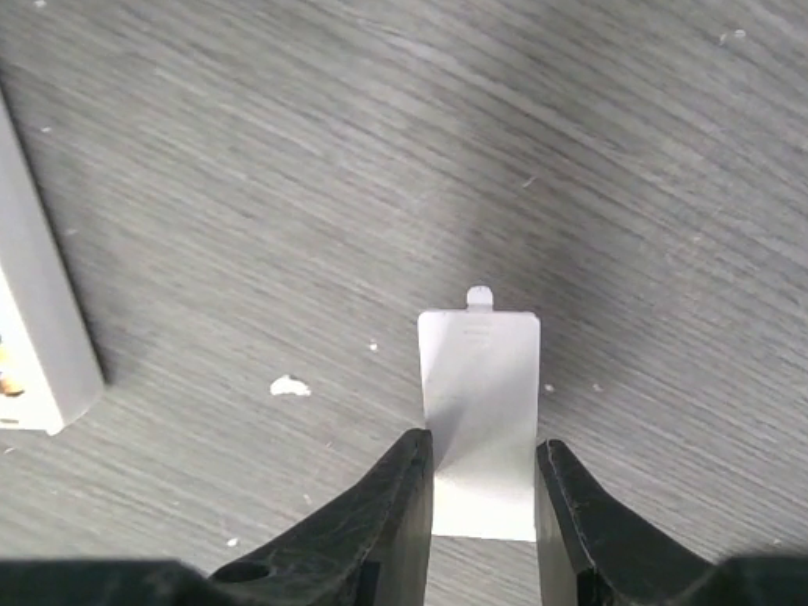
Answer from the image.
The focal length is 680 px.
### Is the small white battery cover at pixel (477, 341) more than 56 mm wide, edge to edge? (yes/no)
No

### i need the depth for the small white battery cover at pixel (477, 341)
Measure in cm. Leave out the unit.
13.3

